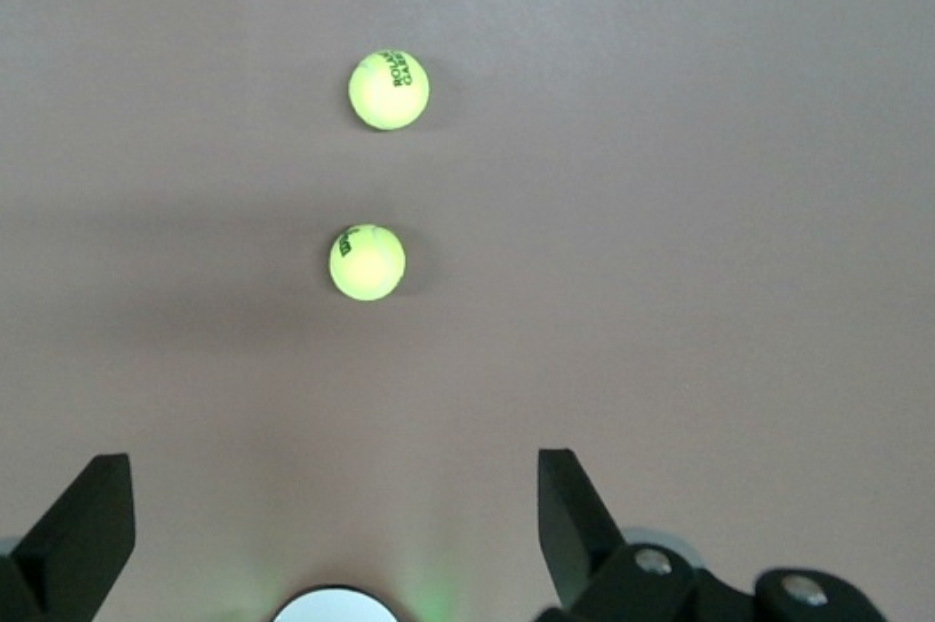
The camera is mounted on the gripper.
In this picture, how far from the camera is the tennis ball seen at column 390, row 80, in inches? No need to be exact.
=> 22
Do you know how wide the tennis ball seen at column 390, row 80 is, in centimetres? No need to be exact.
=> 7
